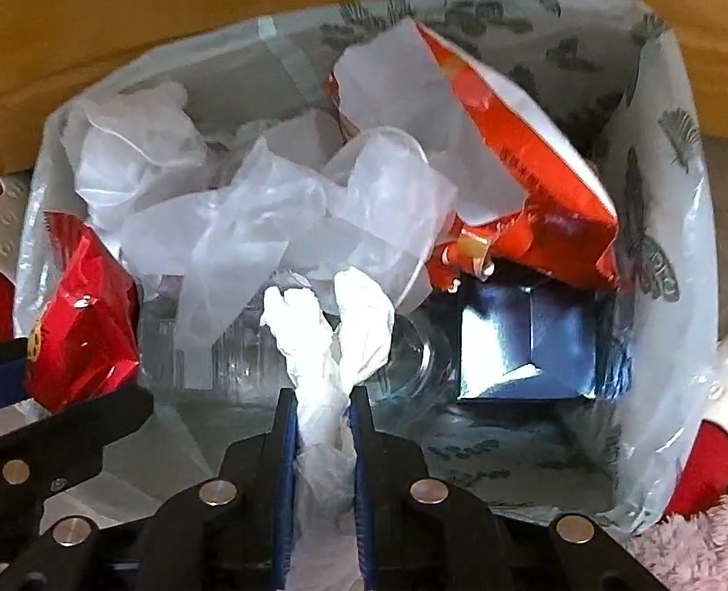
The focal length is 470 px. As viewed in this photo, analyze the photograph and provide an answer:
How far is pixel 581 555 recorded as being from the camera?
0.197 ft

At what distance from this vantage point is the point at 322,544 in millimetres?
99

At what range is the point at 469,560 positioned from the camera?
60 mm

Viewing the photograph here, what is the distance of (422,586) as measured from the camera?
0.219 feet

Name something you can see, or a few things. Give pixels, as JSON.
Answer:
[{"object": "open trash bag", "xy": [666, 233]}, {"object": "white crumpled tissue", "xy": [328, 341]}, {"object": "orange snack packet", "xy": [520, 171]}, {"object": "dark blue carton", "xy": [528, 341]}]

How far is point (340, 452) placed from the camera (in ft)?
0.345

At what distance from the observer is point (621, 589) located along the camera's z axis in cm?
5.4

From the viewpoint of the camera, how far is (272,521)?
0.073m

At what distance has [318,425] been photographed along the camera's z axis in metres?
0.109
